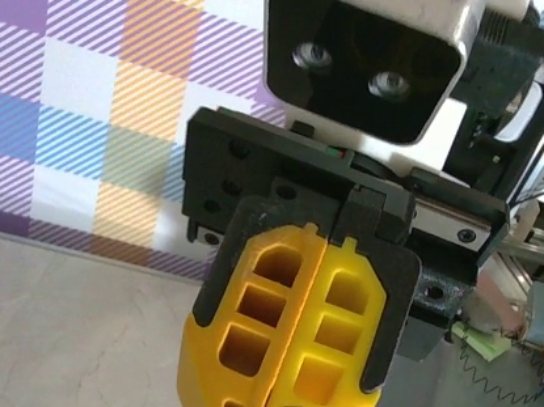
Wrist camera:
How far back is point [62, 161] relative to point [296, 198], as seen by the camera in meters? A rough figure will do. 0.60 meters
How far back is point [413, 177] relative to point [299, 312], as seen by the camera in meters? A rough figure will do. 0.03 meters
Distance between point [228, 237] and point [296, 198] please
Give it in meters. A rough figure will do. 0.02 meters
